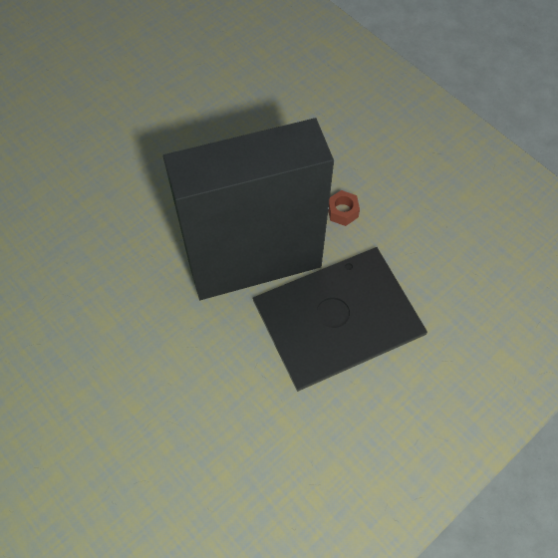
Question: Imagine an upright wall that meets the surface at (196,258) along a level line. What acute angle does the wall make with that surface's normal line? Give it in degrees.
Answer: 90

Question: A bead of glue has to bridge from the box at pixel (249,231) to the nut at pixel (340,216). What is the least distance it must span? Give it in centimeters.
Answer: 3

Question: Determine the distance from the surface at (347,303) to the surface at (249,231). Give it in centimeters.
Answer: 18

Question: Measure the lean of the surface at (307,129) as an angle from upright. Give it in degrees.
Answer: 90

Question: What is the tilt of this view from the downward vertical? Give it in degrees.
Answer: 27

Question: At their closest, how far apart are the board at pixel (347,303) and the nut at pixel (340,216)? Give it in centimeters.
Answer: 5

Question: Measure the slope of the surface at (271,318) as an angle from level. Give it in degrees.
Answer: 0

